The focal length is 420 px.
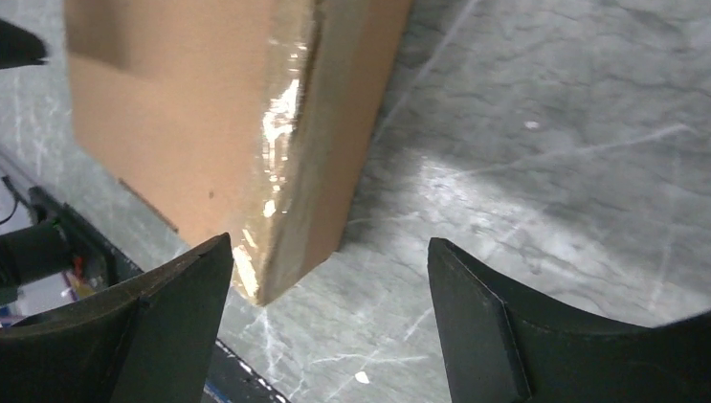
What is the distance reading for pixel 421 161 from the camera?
193 millimetres

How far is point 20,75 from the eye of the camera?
1.511ft

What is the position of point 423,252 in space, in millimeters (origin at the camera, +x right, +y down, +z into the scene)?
(33, 25, 207)

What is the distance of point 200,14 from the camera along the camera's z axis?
0.16 meters

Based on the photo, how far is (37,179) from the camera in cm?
52.2

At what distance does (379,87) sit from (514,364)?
0.430 ft

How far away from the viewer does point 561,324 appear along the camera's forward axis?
2.73 inches

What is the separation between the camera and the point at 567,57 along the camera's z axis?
5.81 inches

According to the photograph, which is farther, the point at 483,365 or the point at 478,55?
the point at 478,55

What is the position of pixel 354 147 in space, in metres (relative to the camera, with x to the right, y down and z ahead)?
(-0.001, -0.024, 0.188)

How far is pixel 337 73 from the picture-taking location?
14.7cm

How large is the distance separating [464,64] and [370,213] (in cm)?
8.8

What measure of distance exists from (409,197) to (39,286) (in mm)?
647

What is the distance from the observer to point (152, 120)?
8.00 inches

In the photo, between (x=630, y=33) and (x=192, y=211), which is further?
(x=192, y=211)

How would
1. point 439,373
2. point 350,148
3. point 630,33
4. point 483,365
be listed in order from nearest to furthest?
point 483,365, point 630,33, point 350,148, point 439,373

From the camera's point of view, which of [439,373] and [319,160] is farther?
[439,373]

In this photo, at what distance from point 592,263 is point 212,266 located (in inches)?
5.54

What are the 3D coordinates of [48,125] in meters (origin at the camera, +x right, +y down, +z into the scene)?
(-0.345, -0.085, 0.453)

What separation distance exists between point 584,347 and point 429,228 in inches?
5.86

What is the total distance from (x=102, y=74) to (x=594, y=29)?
0.23 meters

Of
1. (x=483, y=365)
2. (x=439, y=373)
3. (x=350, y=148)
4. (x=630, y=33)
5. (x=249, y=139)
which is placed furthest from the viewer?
(x=439, y=373)

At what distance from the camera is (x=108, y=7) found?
0.651 ft
